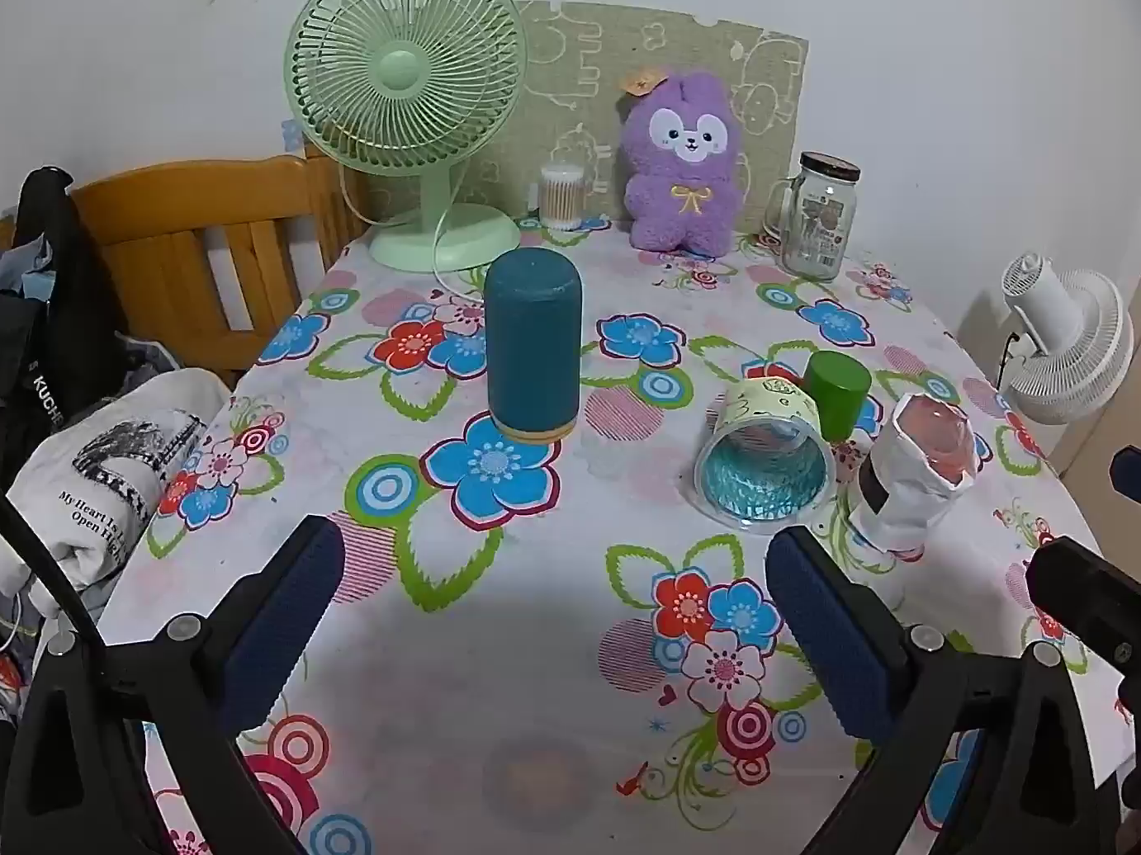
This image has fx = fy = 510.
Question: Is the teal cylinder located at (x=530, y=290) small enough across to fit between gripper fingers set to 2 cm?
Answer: no

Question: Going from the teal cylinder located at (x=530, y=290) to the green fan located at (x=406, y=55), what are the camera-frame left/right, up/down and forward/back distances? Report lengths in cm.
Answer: left: 10.6 / up: 21.3 / forward: 7.8

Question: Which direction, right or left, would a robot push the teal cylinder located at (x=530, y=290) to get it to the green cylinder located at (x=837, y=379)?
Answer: right

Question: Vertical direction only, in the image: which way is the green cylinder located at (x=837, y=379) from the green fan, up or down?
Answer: down

